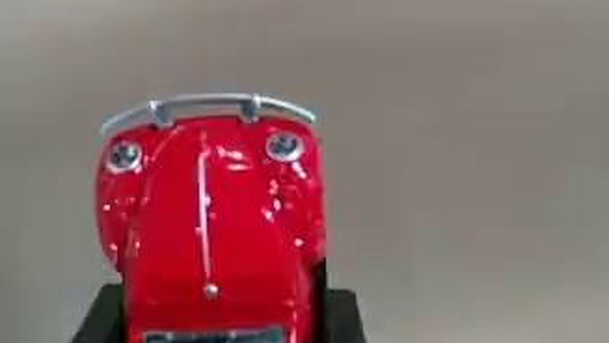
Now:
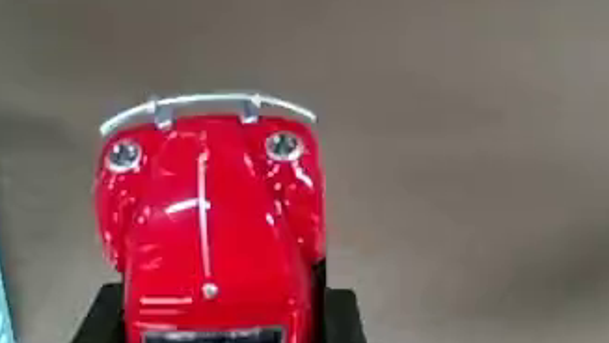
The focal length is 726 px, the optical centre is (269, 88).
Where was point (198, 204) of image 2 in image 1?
moved
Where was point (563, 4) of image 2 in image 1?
[480, 278]
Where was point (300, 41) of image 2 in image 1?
out of view
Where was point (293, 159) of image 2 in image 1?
moved
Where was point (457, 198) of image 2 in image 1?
out of view
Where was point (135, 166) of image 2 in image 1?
moved
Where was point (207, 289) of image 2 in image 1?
moved
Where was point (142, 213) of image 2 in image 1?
moved
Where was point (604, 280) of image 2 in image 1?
out of view
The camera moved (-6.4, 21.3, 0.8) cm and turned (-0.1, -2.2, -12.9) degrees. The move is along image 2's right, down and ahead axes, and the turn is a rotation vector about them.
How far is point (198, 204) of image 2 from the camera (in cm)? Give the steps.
In image 1: it moved, so can't triangulate
Depth by eye ≈ 13.6 cm
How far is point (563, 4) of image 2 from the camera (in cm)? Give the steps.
In image 1: (480, 278)
Lens distortion: small
With the camera's turn undone = (480, 278) rotated by (0.1, 2.2, 12.9) degrees = (462, 325)
Shift in y = 325 − 4 = 321 px
Pixels from centre = 325 − 88 = 237 px
Depth = (focal length × move down − pixels from centre × move ahead) ÷ shift = (726 × 21.3 − 237 × 0.8) ÷ 321 = (15463.8 − 189.6) ÷ 321 = 15274.2 ÷ 321 = 47.6 cm
